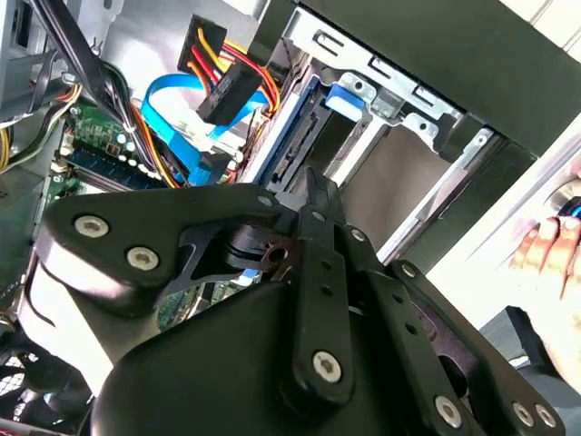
Q: How much distance separates the camera from the spot at pixel (47, 360)? No need to be exact. Spell it out.
A: Thirty-four centimetres
Q: Of the two, the spot at pixel (257, 35) and the spot at pixel (533, 383), which one is farther back?
A: The spot at pixel (533, 383)
Q: distance camera the spot at pixel (505, 336)
No need to be exact. Spell it out.
A: One hundred seventy centimetres
Q: depth of the spot at pixel (106, 319)
No need to be exact. Spell it out.
A: Seven centimetres
